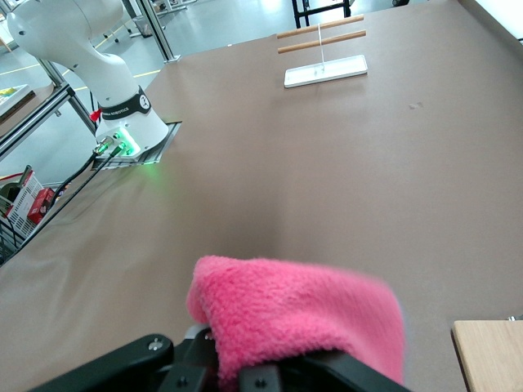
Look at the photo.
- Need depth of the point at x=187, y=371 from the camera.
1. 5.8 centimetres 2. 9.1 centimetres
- 2
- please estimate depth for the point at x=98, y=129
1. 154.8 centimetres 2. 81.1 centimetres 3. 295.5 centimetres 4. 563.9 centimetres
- 2
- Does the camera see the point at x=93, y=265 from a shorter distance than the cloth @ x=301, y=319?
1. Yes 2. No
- 2
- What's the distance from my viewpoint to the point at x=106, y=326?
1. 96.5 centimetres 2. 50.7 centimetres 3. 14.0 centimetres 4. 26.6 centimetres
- 2
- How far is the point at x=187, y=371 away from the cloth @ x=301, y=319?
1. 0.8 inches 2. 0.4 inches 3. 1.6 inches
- 3
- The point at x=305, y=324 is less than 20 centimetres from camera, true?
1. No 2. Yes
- 2
